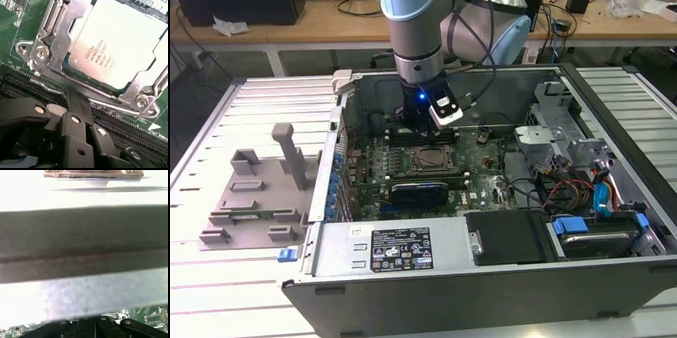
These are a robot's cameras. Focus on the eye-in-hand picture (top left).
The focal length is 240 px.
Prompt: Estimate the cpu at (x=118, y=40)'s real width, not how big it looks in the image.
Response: That'd be about 4.4 cm.

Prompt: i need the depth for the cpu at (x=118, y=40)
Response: 13.3 cm.

